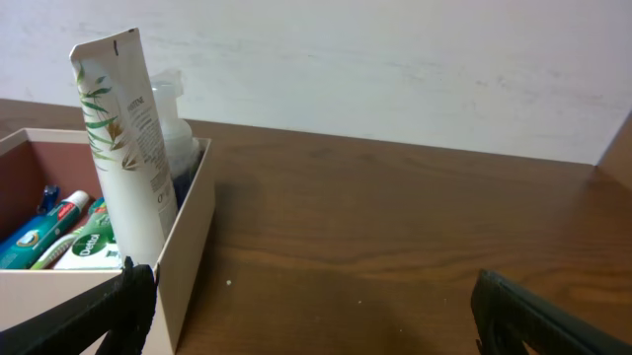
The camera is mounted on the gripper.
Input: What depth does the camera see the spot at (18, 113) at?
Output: The spot at (18, 113) sits about 56.3 centimetres away.
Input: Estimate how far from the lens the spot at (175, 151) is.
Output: It's roughly 27.6 centimetres from the lens.
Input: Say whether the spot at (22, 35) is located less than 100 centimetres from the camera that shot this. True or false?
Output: True.
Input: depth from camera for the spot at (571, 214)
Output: 46.6 centimetres from the camera.
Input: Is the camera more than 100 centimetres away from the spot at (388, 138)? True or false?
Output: False.
